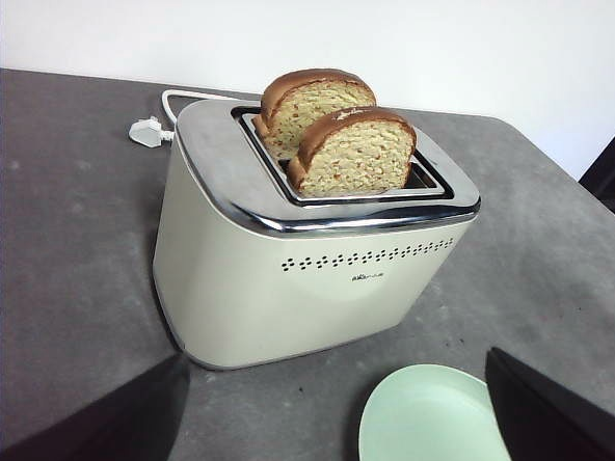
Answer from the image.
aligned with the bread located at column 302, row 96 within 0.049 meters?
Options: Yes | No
No
